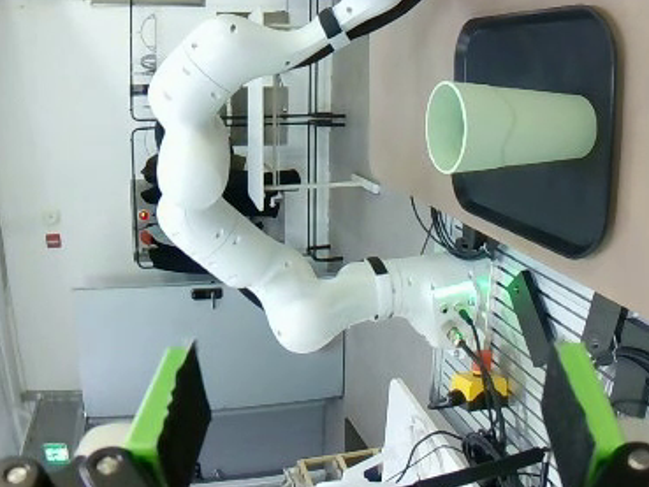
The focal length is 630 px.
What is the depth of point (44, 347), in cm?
440.6
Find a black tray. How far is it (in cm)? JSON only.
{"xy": [556, 50], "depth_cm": 66.0}
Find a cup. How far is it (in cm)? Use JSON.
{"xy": [482, 125], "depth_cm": 55.0}
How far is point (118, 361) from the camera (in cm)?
409.1
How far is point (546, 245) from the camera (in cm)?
68.7
